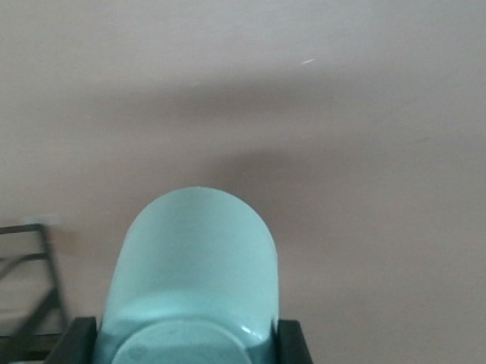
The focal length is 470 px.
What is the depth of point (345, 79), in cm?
35.8
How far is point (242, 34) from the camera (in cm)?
35.3
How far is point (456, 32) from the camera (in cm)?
34.5
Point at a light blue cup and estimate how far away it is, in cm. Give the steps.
Location: (184, 360)
Edges: (104, 319), (275, 325)
Apparent span = sqrt((275 - 104)^2 + (325 - 319)^2) = 171 px
Actual span: about 5.1 cm
Depth = focal length * actual span / apparent span = 470 * 5.1 / 171 = 14.0 cm
